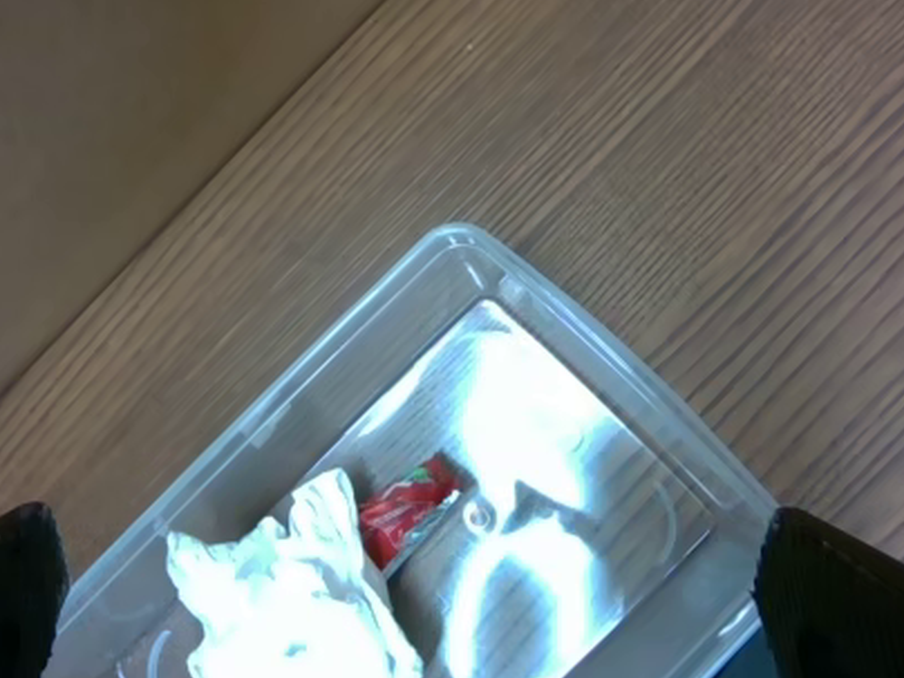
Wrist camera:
teleop check: sideways distance from claw to the napkin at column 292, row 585? In m, please. No need to be exact.
=> left by 0.05
How far above or below the gripper's pointing line is the napkin in the wrist camera image? In m, please. No need to be exact.
=> down by 0.19
Determine the axial distance between the fingertips and the red wrapper. In m, please. No need to be exact. Number only.
=> 0.21
